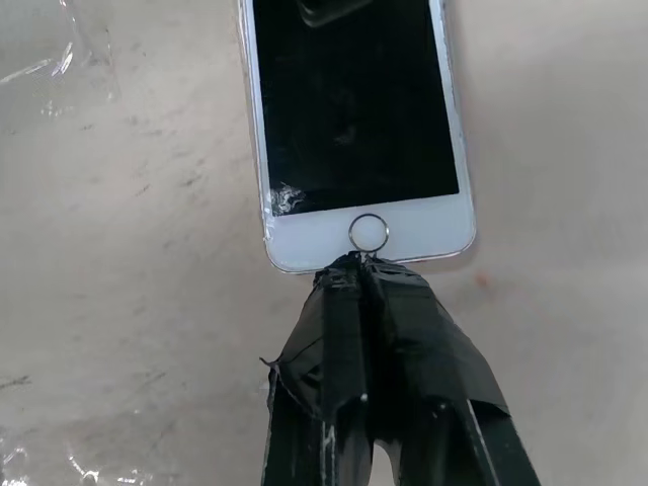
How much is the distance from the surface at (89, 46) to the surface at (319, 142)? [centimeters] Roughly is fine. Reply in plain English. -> A straight line from the surface at (89, 46) to the surface at (319, 142) would be 8 cm long.
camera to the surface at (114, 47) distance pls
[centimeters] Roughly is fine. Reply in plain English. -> The estimated depth of the surface at (114, 47) from the camera is 13 cm.
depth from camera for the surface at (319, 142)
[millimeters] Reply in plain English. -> Relative to the camera, the surface at (319, 142) sits at a depth of 117 mm.
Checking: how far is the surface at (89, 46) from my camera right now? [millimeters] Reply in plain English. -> From where the picture was taken, the surface at (89, 46) is about 127 mm away.
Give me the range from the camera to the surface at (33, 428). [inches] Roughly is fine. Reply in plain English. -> The surface at (33, 428) appears at a camera distance of 5 in.
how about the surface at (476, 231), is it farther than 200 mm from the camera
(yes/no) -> no
